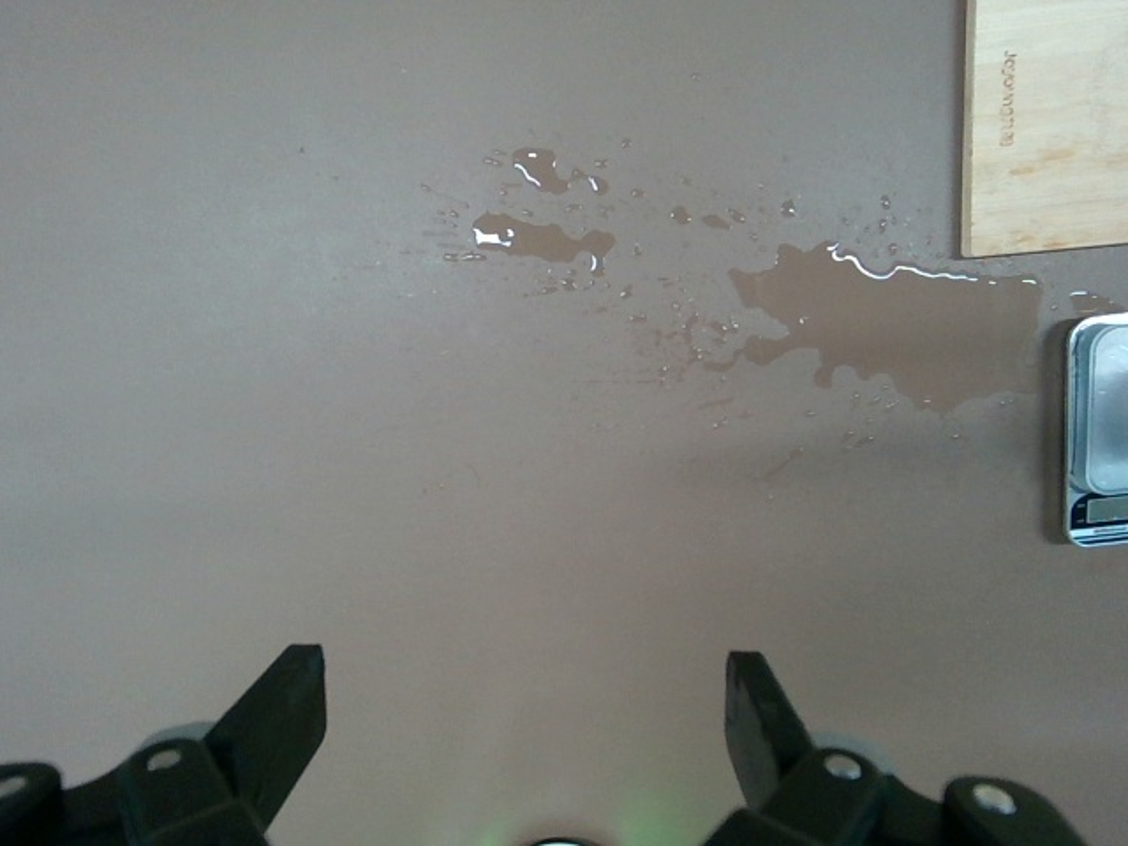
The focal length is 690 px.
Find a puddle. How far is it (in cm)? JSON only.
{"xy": [949, 335], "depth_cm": 58.7}
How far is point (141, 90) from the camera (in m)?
0.563
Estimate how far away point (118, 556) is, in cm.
64.7
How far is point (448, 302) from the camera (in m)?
0.592
